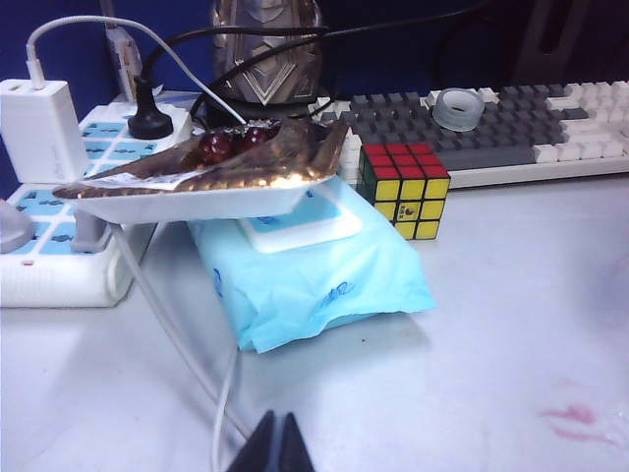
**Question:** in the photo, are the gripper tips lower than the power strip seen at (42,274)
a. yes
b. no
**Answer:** a.

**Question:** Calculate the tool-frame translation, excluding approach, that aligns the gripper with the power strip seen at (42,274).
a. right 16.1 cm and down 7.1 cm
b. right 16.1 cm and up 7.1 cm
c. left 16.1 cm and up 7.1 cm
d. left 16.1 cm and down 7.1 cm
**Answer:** d.

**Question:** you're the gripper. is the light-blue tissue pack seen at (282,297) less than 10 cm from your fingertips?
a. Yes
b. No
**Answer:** b.

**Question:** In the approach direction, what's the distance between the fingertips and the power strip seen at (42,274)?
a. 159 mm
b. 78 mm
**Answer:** a.

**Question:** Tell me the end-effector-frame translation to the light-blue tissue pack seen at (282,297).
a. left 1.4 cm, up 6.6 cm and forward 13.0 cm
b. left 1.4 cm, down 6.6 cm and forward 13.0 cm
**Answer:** b.

